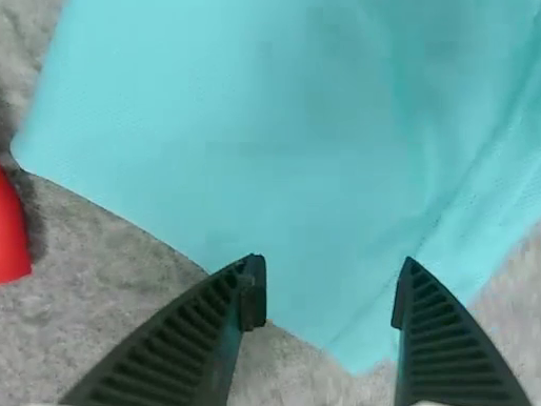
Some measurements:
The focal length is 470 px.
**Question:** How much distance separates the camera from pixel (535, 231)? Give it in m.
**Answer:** 0.220 m

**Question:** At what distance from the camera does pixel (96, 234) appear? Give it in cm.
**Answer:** 21.9 cm

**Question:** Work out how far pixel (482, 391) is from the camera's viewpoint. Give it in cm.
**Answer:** 8.3 cm

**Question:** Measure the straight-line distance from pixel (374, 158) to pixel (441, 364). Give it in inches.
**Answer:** 3.7 in

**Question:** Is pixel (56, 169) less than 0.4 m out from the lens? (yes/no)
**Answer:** yes

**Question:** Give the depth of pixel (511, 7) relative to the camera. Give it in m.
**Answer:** 0.151 m

